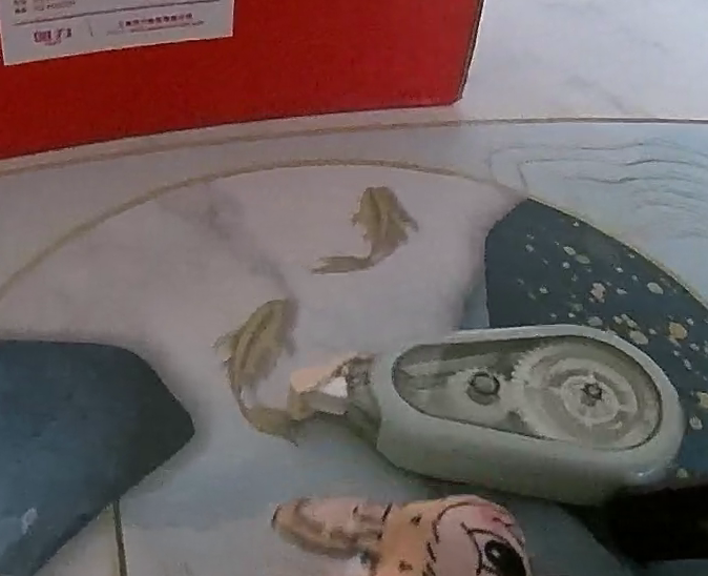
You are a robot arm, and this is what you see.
How much distance separates the camera from the point at (141, 482)? Tell me briefly. Answer: It's roughly 16.9 cm from the lens.
Give the depth of the point at (234, 176) relative to the camera. Tell me briefly. Answer: Approximately 26.5 cm.
Tell me the distance from the camera to the point at (315, 358). Tell me briefly. Answer: The point at (315, 358) sits about 20.5 cm away.
Report the depth value at the point at (22, 17). Tell me briefly. Answer: About 23.0 cm.
Give me the direct distance from the point at (234, 176) to the point at (601, 486). Tell me briefly. Answer: roughly 15.9 cm
Is it the point at (432, 14) or the point at (601, 486) that's farther from the camera? Tell me briefly. Answer: The point at (432, 14) is farther.
